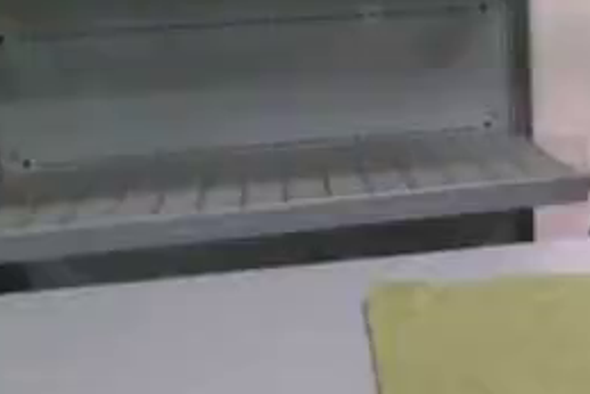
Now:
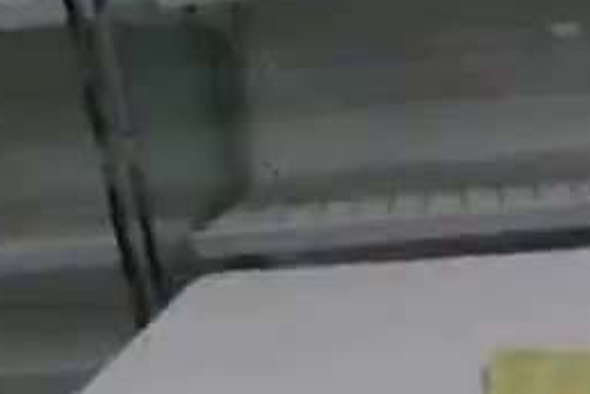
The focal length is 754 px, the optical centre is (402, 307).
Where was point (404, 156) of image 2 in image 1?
[180, 144]
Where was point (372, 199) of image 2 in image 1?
[137, 195]
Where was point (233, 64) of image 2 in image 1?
out of view
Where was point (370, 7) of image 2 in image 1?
out of view
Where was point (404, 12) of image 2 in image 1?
out of view
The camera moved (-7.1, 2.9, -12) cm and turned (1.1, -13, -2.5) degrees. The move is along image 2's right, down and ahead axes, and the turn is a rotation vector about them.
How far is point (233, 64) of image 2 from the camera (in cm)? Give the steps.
Match in image 1: out of view, so can't triangulate
Depth by eye ~ 138.1 cm
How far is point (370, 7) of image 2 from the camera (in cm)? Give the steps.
Match in image 1: out of view, so can't triangulate
Depth by eye ~ 134.1 cm
